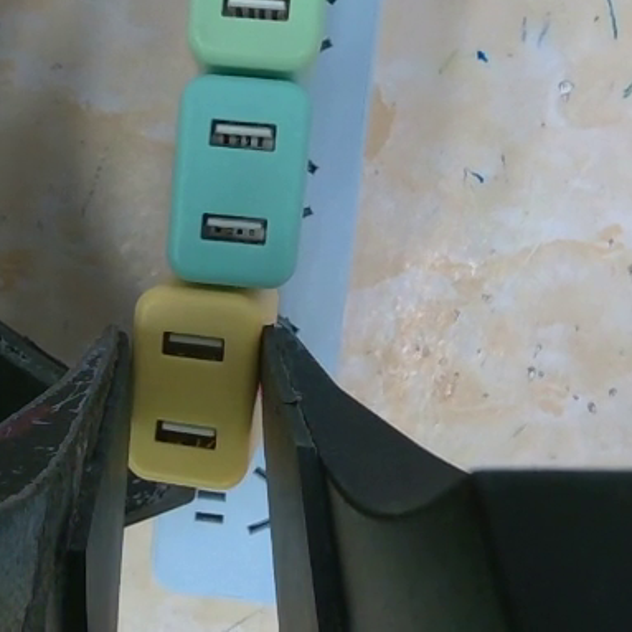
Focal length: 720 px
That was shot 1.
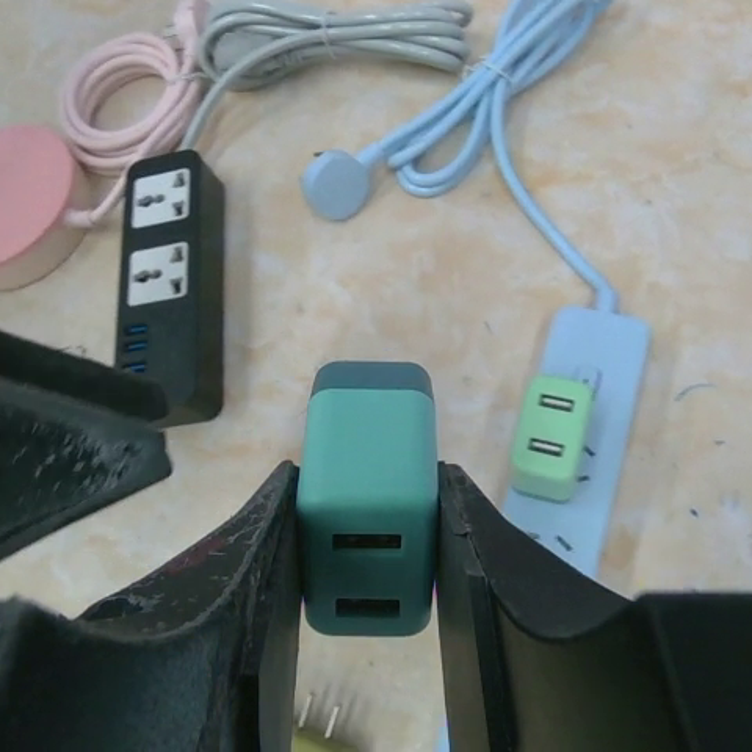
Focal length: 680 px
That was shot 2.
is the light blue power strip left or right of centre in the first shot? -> Left
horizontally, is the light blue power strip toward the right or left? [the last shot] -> Right
